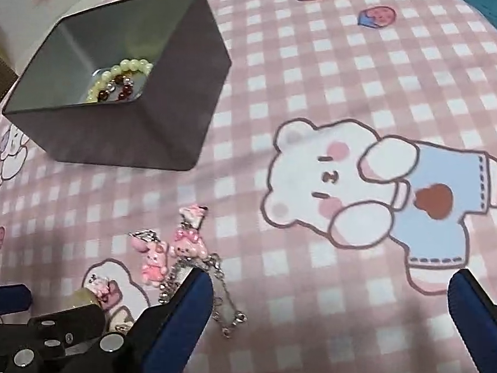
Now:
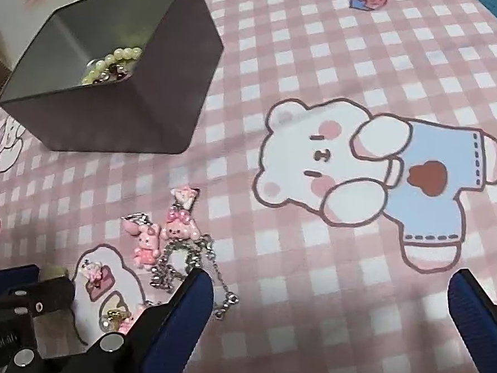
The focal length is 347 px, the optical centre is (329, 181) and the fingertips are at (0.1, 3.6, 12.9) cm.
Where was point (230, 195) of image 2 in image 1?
[238, 214]
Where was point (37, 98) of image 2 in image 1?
[42, 111]
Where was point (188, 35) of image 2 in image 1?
[197, 51]
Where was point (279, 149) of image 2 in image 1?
[287, 170]
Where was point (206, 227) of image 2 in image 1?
[214, 246]
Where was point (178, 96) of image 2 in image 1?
[186, 112]
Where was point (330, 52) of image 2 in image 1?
[338, 70]
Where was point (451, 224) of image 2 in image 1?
[456, 247]
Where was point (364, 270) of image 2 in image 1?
[369, 291]
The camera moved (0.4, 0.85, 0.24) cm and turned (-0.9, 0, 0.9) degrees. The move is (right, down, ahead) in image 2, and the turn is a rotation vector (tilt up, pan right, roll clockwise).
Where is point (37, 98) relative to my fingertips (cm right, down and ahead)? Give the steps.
Match in image 1: (42, 111)
Lens distortion: too large to triangulate
Depth ≈ 14.2 cm
Right of the camera ≈ -16.9 cm
Down from the camera ≈ -4.8 cm
Offset = (right, down, depth) - fingertips = (-16.9, -4.8, 14.2) - (0.1, 3.6, 12.9) = (-17.0, -8.4, 1.3) cm
Would closing now pinch that exact spot? no
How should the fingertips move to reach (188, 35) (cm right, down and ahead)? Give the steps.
Match in image 1: (197, 51)
Lens distortion: too large to triangulate
Depth ≈ 17.8 cm
Right of the camera ≈ -8.3 cm
Down from the camera ≈ -8.5 cm
Offset = (right, down, depth) - fingertips = (-8.3, -8.5, 17.8) - (0.1, 3.6, 12.9) = (-8.4, -12.1, 4.9) cm
Would closing now pinch that exact spot? no
